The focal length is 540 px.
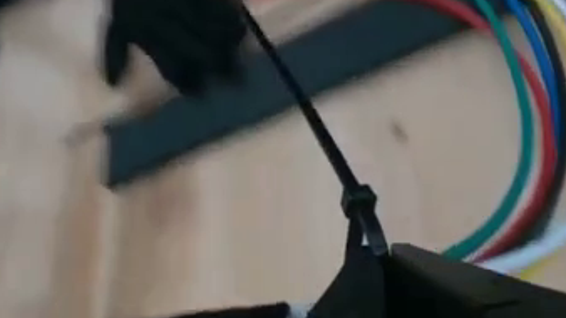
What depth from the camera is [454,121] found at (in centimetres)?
27.2

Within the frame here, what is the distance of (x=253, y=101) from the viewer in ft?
1.123

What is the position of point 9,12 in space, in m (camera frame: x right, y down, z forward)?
(-0.273, -0.147, 0.571)

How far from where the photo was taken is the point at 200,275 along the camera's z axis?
321 millimetres

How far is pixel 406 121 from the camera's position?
287mm

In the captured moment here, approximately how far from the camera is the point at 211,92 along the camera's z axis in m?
0.364

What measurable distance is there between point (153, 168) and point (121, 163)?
1.21 inches

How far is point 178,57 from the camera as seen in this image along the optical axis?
0.373m

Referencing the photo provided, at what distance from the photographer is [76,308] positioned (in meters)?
0.365

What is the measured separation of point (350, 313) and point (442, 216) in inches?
7.74

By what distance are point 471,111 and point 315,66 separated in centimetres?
10.1

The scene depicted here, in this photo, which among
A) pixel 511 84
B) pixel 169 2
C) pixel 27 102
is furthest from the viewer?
pixel 27 102

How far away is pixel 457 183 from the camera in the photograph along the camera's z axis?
0.259m

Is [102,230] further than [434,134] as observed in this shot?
Yes

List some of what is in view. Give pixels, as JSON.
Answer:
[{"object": "ziptie", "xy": [327, 144]}, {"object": "cables", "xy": [531, 119]}]

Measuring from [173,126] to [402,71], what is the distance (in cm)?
15.9

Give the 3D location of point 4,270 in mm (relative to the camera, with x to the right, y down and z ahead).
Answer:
(-207, 83, 421)

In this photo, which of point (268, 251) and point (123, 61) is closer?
point (268, 251)
